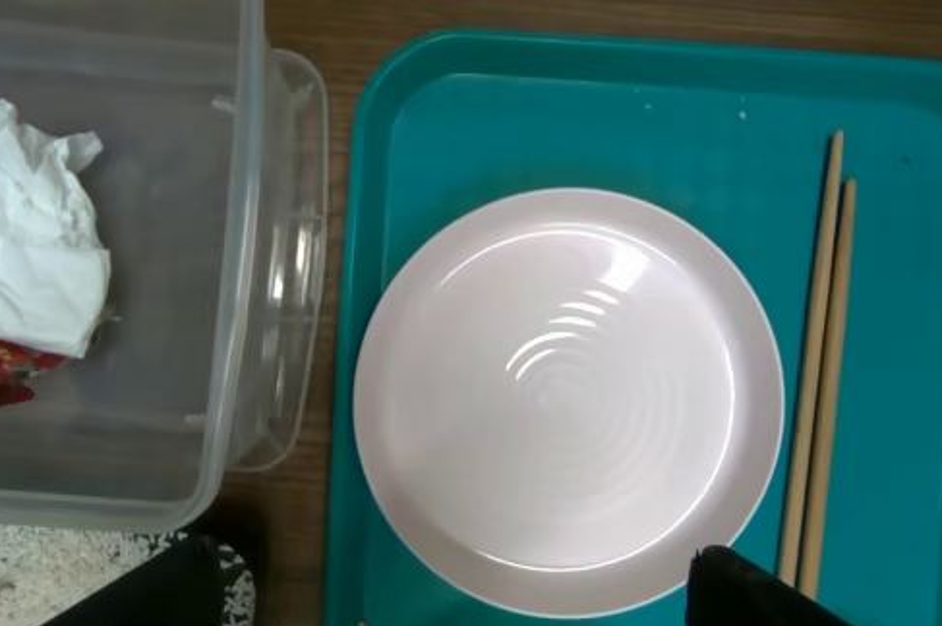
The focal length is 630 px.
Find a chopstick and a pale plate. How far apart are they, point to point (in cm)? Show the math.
Chopstick: at (824, 257), depth ≈ 28.9 cm
Pale plate: at (569, 377), depth ≈ 29.0 cm
Offset across the image ≈ 13.1 cm
Depth offset = 29.0 − 28.9 = 0.1 cm
Straight-line distance = √(offset across the image² + depth offset²) = √(13.1² + 0.1²) = 13.1 cm
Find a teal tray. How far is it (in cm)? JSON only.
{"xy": [691, 126], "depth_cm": 29.2}
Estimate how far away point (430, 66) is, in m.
0.28
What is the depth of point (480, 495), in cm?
29.0
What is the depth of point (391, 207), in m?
0.29
